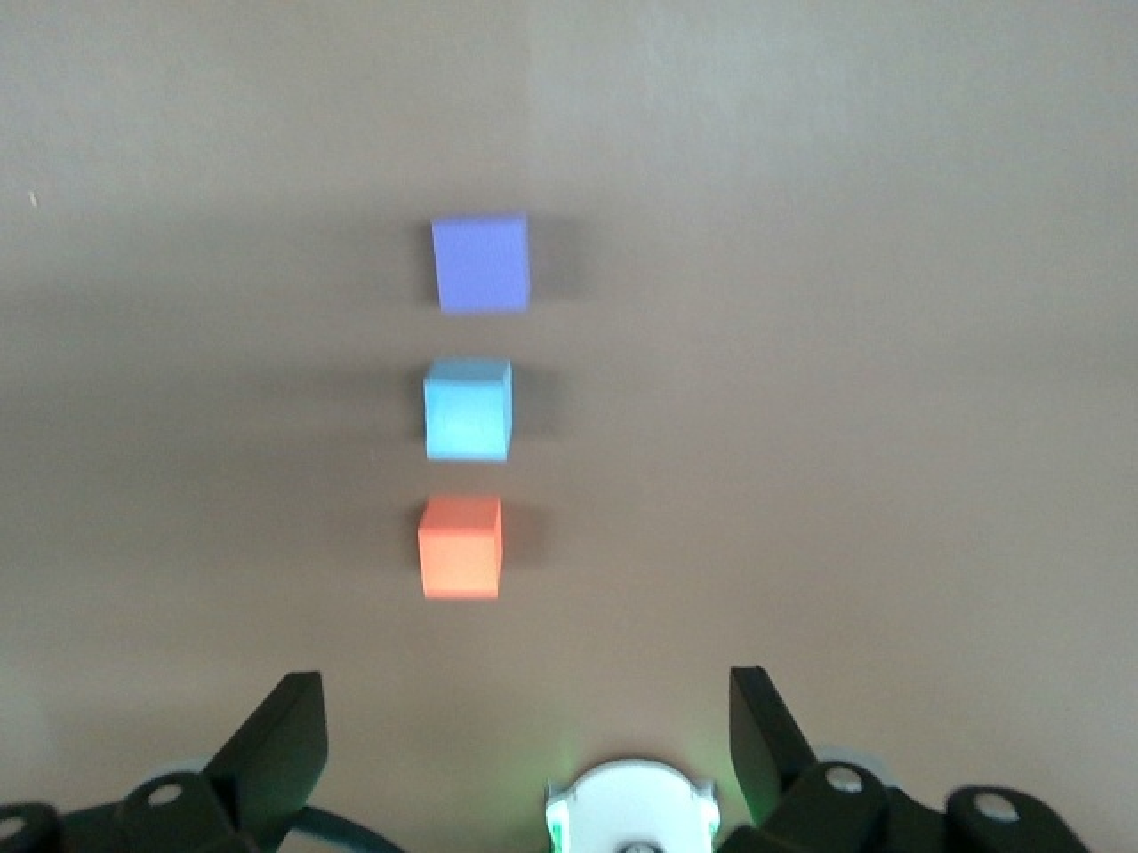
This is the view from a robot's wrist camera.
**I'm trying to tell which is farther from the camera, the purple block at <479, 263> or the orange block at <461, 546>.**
My answer is the orange block.

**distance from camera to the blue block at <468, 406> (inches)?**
About 19.8 inches from the camera.

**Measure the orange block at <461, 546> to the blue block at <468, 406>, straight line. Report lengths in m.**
The distance is about 0.126 metres.

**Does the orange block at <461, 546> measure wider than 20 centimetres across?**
No

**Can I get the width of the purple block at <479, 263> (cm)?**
Approximately 6.5 centimetres.

